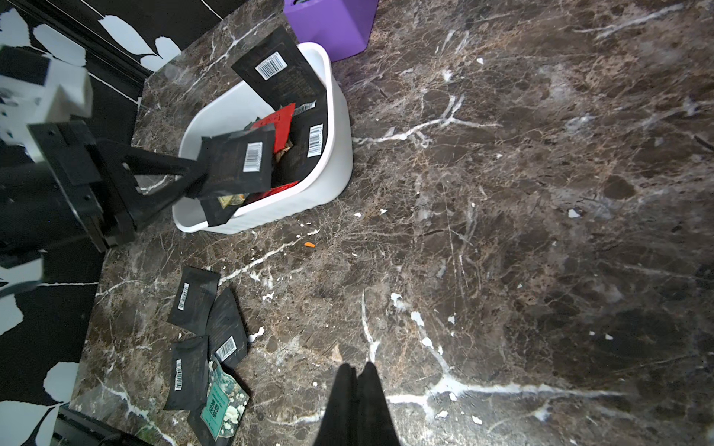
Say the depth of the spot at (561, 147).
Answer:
about 196 mm
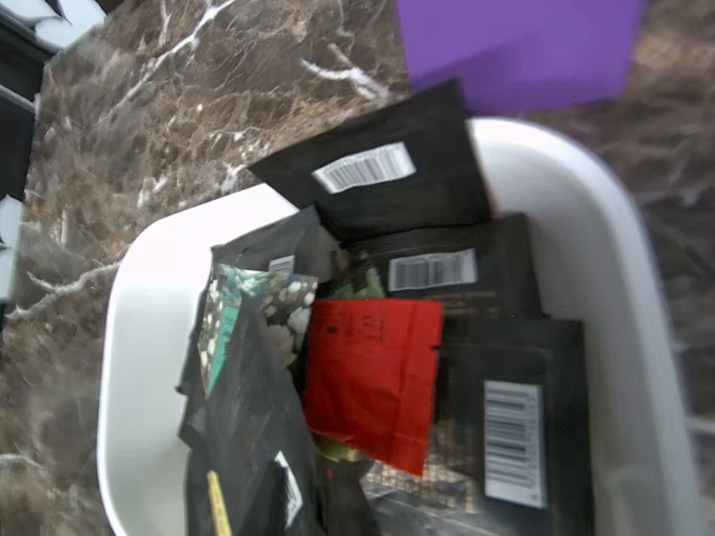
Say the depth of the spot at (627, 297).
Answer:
about 102 mm
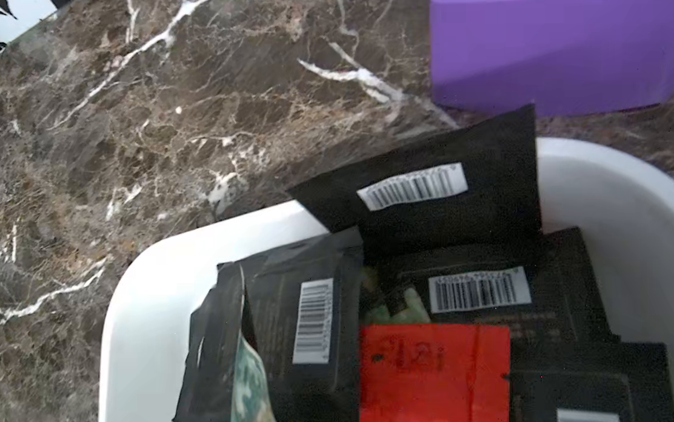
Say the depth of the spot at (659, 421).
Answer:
about 144 mm
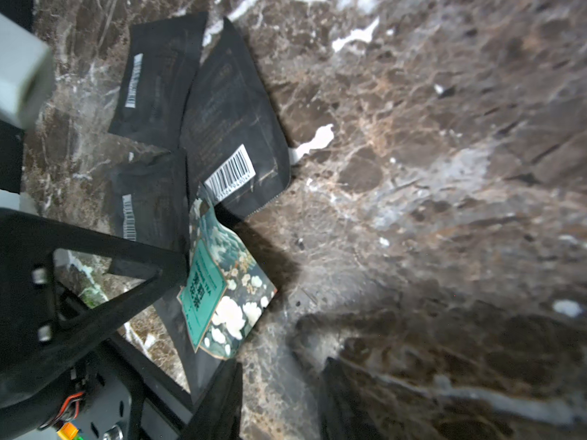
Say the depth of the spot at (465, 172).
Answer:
about 84 mm
